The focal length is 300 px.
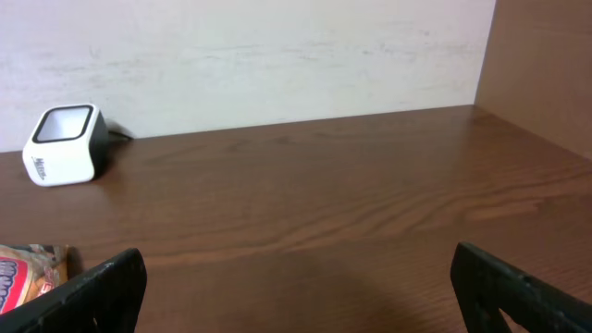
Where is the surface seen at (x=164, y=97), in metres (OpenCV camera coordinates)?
(-0.240, -0.126, 0.556)

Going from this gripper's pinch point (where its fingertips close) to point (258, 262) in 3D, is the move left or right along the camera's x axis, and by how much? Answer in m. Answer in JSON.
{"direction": "left", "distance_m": 0.036}

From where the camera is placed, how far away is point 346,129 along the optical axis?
587mm

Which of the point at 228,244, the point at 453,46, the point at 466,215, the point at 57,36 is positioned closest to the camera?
the point at 228,244

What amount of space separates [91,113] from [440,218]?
53.4 cm

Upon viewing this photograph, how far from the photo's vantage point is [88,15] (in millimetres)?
474

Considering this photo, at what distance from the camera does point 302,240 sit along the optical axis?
13.16 inches

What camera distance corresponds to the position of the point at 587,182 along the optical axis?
1.353ft

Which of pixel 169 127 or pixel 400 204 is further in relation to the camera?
pixel 169 127

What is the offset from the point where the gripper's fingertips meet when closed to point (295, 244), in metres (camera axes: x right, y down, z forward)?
(0.003, 0.053, 0.236)

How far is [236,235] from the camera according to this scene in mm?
345

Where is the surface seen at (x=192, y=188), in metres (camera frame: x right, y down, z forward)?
(-0.144, 0.033, 0.430)

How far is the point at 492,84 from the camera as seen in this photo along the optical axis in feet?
2.035

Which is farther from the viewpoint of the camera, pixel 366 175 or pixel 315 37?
pixel 315 37

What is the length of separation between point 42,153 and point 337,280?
1.436 ft

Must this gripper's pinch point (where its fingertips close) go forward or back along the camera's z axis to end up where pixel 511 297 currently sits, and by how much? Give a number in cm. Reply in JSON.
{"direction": "back", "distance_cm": 2.5}

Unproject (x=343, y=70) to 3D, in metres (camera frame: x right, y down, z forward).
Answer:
(0.099, -0.186, 0.591)

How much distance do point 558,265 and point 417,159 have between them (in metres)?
0.224

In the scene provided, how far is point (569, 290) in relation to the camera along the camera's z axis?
269 millimetres

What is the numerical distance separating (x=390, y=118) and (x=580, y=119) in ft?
0.971

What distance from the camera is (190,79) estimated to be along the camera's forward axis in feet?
1.797

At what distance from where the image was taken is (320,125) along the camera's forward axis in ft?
1.999

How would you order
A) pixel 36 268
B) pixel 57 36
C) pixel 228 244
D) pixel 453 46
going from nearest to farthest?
pixel 36 268
pixel 228 244
pixel 57 36
pixel 453 46

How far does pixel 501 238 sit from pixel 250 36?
18.89 inches

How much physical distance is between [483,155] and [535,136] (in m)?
0.146

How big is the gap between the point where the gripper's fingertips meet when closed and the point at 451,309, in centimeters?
23.1

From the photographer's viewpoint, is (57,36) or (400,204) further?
(57,36)
